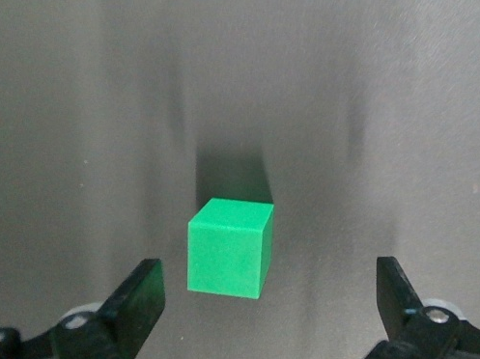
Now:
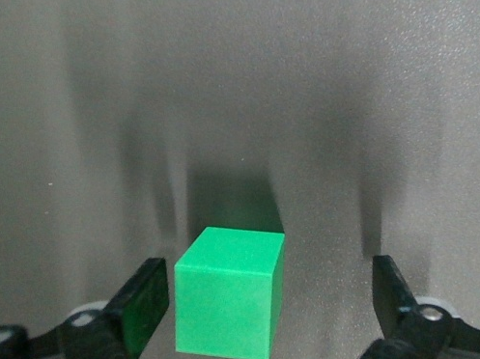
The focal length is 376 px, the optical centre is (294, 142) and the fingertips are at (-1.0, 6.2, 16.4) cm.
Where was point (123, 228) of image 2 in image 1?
[141, 201]
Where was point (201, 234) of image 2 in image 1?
[207, 203]
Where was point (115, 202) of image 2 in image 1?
[136, 179]
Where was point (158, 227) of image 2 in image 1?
[172, 198]
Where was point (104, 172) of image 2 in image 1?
[128, 154]
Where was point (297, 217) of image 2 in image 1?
[284, 192]
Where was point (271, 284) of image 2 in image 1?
[262, 239]
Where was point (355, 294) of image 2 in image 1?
[330, 254]
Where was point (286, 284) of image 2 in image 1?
[274, 245]
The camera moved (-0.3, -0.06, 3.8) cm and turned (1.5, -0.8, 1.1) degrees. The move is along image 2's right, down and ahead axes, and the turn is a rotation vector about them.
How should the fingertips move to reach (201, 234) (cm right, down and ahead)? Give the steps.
In image 1: (207, 203)
Lens distortion: small, but the parallax is too slight for a reliable depth
Estimated depth ~ 15.3 cm
Right of the camera = (x - centre x) * depth / focal length = (201 - 294) * 15.3 / 376 = -3.8 cm
Down from the camera = (y - centre y) * depth / focal length = (234 - 142) * 15.3 / 376 = 3.7 cm
Offset = (right, down, depth) - fingertips = (-3.8, 3.7, 15.3) - (-1.0, 6.2, 16.4) = (-2.8, -2.5, -1.1) cm
If I closed now, would that point be between the fingertips? no
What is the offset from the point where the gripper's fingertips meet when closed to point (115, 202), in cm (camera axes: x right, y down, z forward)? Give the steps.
In image 1: (136, 179)
Lens distortion: small
Without the rotation = (136, 179) rotated by (-1.5, 0.8, -1.1) degrees = (143, 192)
Disparity in x = 143 - 115 = 28 px
Pixels from centre = 143 - 294 = -151 px
Depth = (focal length * move right - pixels from centre * move ahead) / disparity = (376 * (-0.3) - (-151) * 3.8) / 28 = (-112.8 - (-573.8)) / 28 = 461 / 28 = 16.5 cm
Right of the camera = (x - centre x) * depth / focal length = (115 - 294) * 16.5 / 376 = -7.9 cm
Down from the camera = (y - centre y) * depth / focal length = (202 - 142) * 16.5 / 376 = 2.6 cm
Offset = (right, down, depth) - fingertips = (-7.9, 2.6, 16.5) - (-1.0, 6.2, 16.4) = (-6.9, -3.6, 0.1) cm
If I closed now, would that point be between the fingertips? no
